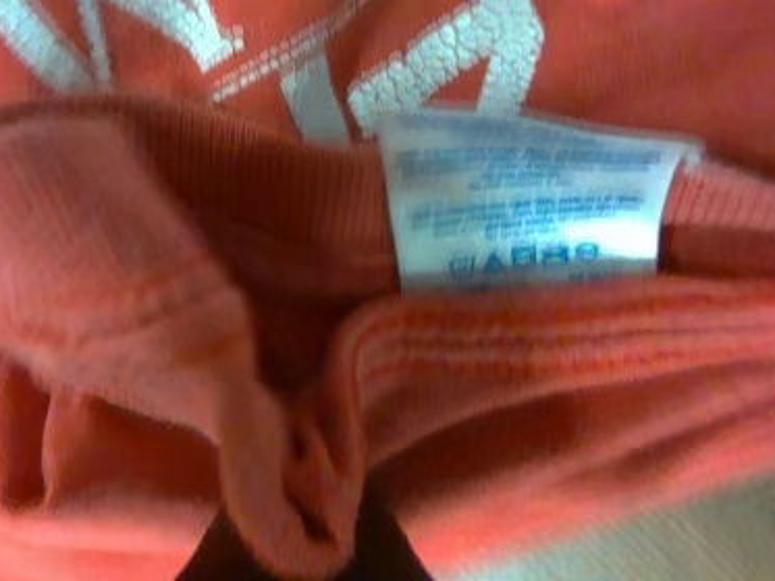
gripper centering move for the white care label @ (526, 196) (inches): 1.5 to the right and 1.0 up
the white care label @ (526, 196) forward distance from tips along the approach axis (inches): 1.5
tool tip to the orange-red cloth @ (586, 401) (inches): 2.3
